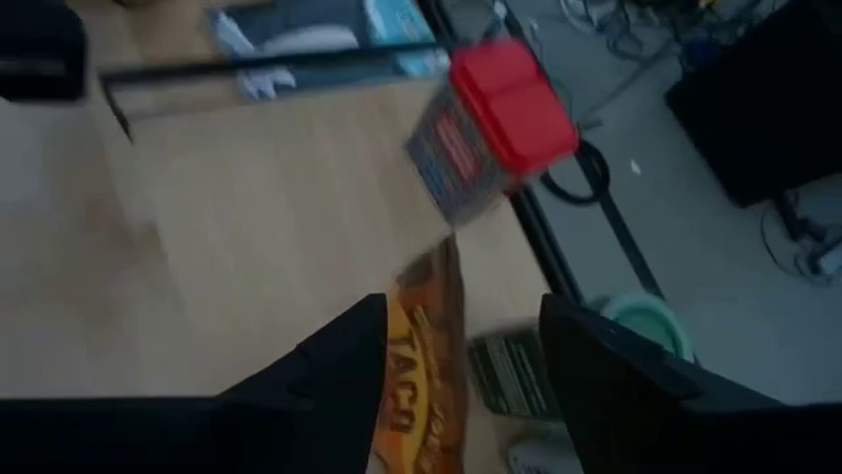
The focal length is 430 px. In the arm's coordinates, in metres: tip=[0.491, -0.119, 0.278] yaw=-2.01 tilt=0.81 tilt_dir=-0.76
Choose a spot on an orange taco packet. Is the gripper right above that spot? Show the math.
Orange taco packet: at (419, 369)
Spot straight below the gripper: (451, 319)
Error right in the image ≈ -0.003 m
Error up in the image ≈ -0.012 m
Image right, in the arm's axes = (cos(yaw), sin(yaw)) = (cos(-2.01), sin(-2.01)) = (-0.425, -0.905)
Image up, in the arm's axes = (-sin(yaw), cos(yaw)) = (0.905, -0.425)
Move = error right × image right + error up × image up = -0.003 × (-0.425, -0.905) + (-0.012) × (0.905, -0.425) = (-0.010, 0.008) m
New position = tip + move = (0.491, -0.119) + (-0.010, 0.008) = (0.481, -0.111) m
Distance to move = √((-0.010)² + 0.008²) = 0.013 m
Lined up (within 0.02 m)? 0.013 < 0.02, so yes
